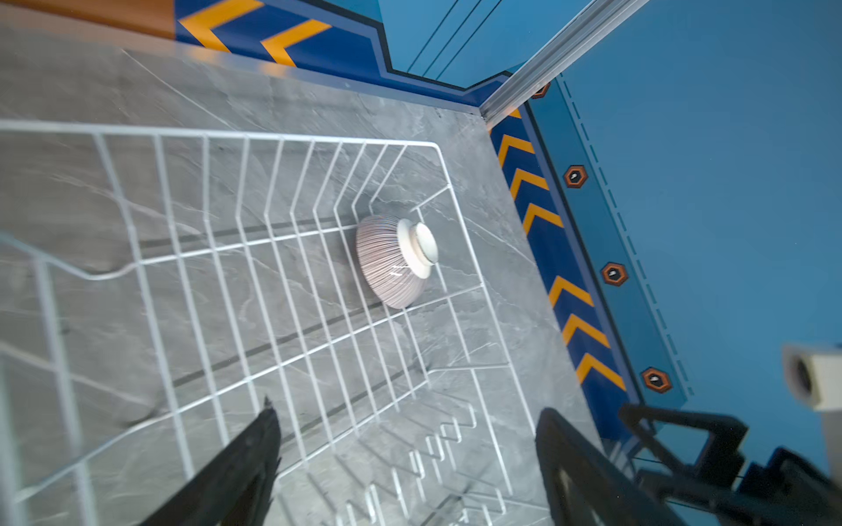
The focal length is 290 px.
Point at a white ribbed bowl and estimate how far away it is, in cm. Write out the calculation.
Position in the image: (396, 245)
Opposite edges: (359, 262), (435, 262)
Size in pixels = 435 − 359 = 76 px
Real size ≈ 8.3 cm
Distance = focal length × real size ÷ size in pixels = 290 × 8.3 ÷ 76 = 31.7 cm
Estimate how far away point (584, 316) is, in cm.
63.3
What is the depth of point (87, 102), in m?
0.26
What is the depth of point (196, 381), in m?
0.25
